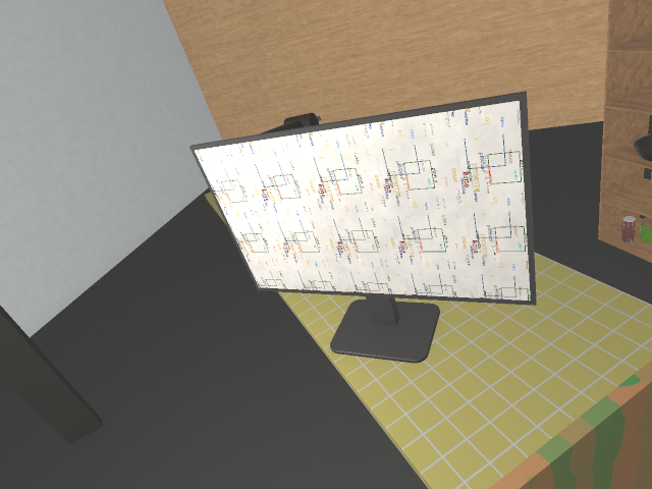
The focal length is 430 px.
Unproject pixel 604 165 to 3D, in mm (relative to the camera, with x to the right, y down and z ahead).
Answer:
(1348, -382, 2092)

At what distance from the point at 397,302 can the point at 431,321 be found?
0.106m

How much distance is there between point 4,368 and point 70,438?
1.700ft

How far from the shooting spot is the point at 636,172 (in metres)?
2.195

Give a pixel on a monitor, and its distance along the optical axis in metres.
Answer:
(385, 215), 0.777 metres

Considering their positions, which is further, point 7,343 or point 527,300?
point 7,343

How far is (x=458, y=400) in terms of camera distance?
0.766 metres

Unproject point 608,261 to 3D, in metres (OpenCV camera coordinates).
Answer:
(1.413, 0.084, 2.161)

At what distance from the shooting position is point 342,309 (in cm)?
106.5

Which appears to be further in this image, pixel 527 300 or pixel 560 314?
pixel 560 314

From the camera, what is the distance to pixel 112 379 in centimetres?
251.1

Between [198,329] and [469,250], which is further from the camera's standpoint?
[198,329]

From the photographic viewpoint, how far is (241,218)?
36.51 inches

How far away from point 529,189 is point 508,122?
0.111 meters

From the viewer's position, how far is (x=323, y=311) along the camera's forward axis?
1.079 m

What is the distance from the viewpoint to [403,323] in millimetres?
950

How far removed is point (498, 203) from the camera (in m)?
0.680

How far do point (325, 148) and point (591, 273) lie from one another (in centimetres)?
192.7
